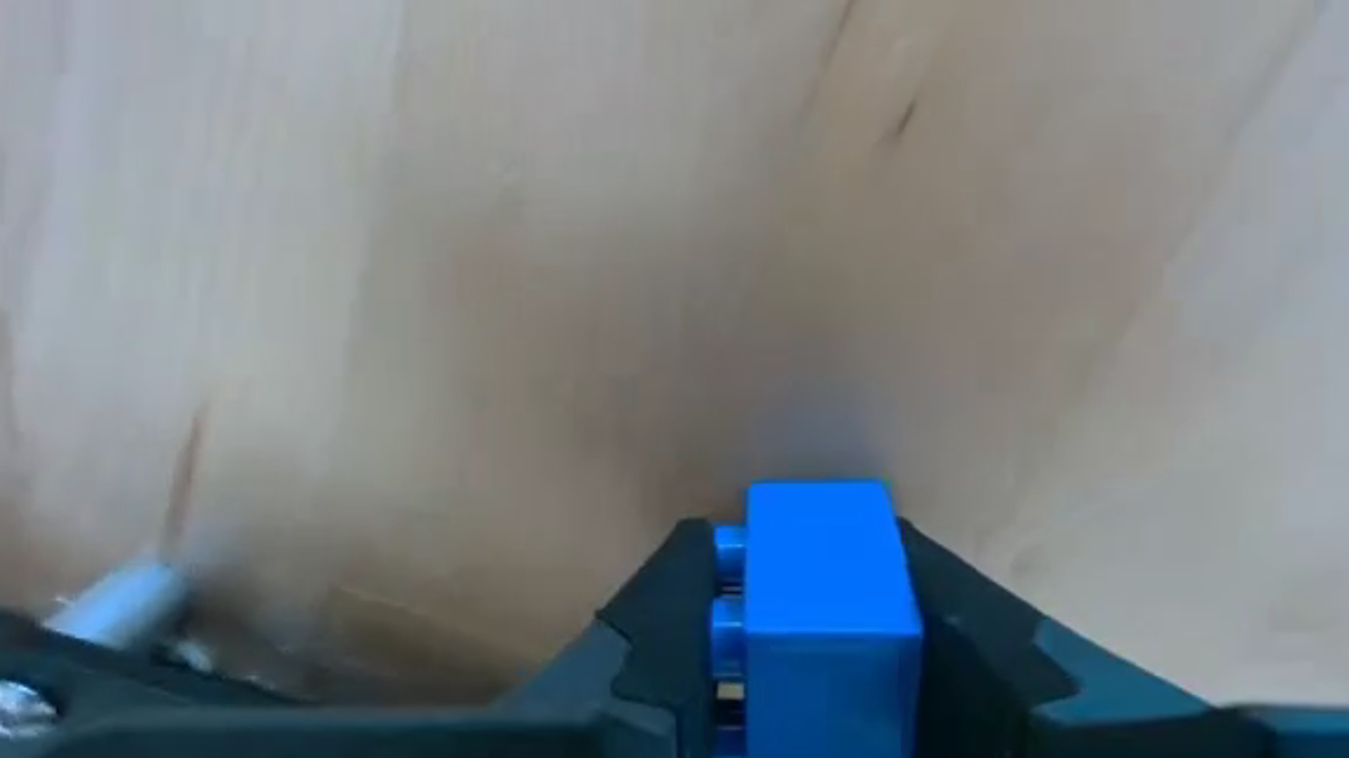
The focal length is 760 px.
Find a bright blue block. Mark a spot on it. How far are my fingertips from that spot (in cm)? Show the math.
Where the fingertips would meet: pixel (789, 564), depth ≈ 11.0 cm
Bright blue block: pixel (829, 634), depth ≈ 7.7 cm
Forward = object depth - fingertip depth = 7.7 - 11.0 = -3.3 cm
Right of the fingertips ≈ 0.1 cm
Down from the fingertips ≈ 0.2 cm
Straight-line distance = √(forward² + right² + down²) = √((-3.3)² + 0.1² + 0.2²) = 3.3 cm
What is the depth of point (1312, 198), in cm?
8.9
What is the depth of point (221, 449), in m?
0.11
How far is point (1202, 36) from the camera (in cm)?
8.2
